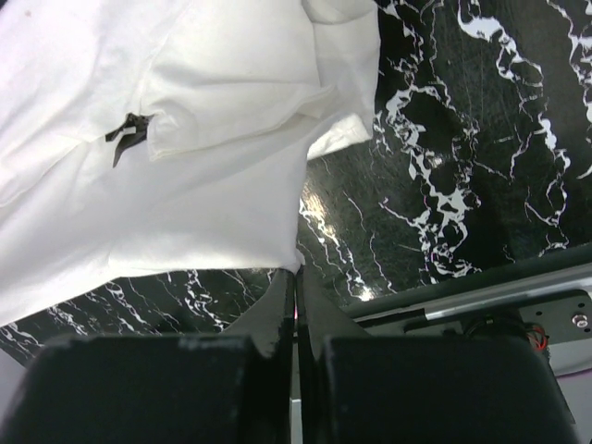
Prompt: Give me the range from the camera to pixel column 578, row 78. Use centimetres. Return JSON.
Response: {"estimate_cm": 28.1}

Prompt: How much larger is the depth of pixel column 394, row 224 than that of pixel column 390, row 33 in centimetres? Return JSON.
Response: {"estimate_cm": 9.4}

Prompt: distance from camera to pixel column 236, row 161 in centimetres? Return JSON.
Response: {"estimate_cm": 30.3}

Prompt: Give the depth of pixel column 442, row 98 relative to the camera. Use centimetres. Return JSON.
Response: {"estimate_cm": 30.9}

